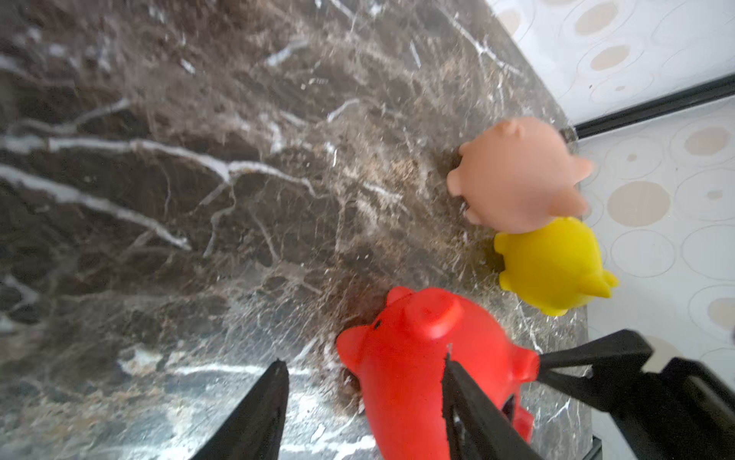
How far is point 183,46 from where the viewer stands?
0.486ft

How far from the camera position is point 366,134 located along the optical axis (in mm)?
229

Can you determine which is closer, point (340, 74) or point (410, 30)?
point (340, 74)

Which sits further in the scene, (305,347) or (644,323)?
(644,323)

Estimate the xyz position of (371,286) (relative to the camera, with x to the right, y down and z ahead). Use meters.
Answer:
(0.007, 0.045, 0.219)

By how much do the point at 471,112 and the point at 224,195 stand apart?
32.5 centimetres

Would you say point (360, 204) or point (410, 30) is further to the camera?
point (410, 30)

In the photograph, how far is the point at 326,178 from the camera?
20.0 cm

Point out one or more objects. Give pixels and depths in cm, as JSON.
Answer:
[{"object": "peach pig", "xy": [517, 175], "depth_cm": 24.2}]

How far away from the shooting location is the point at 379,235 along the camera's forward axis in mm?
229

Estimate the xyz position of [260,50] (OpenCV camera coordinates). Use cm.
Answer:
(-7.0, -11.5, 17.6)

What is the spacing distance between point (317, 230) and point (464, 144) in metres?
0.228

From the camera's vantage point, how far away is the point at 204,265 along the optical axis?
14.7cm

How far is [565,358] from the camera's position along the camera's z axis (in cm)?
18.5

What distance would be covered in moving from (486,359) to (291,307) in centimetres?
12.2

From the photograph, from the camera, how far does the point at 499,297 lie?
0.354 metres

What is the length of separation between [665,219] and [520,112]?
45.9cm

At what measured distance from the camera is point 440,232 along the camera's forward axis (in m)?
0.284
